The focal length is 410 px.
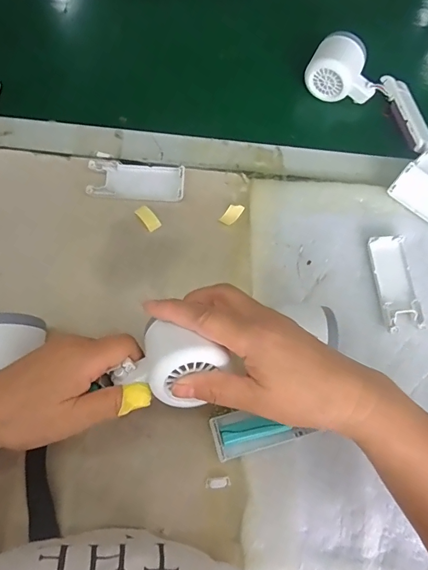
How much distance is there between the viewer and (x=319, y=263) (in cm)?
44.9

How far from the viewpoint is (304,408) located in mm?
251

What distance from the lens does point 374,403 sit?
253 millimetres

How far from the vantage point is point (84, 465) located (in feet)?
1.243

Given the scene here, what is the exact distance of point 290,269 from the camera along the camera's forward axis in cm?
44.4

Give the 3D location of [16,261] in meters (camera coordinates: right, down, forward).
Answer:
(-0.209, -0.025, 0.437)

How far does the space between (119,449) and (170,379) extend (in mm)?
154

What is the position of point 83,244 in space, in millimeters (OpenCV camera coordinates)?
(-139, -43, 439)

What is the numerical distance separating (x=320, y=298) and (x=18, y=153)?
372 mm

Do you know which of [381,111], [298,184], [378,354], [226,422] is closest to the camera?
[226,422]

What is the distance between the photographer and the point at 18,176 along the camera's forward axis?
0.457 metres

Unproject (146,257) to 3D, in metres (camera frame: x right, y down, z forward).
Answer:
(-0.072, -0.030, 0.439)

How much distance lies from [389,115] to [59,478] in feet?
1.792

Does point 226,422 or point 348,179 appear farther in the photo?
point 348,179

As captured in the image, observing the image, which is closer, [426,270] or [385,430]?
[385,430]

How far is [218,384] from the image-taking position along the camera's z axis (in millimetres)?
268

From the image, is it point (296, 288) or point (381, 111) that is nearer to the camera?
point (296, 288)

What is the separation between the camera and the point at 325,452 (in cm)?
38.7

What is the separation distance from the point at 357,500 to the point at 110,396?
25.5 cm

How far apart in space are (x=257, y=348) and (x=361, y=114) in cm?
40.8

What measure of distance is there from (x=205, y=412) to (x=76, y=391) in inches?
6.45

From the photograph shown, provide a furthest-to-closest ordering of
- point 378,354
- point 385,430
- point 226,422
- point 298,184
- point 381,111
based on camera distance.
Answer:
point 381,111 → point 298,184 → point 378,354 → point 226,422 → point 385,430

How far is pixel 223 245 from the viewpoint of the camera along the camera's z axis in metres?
0.452
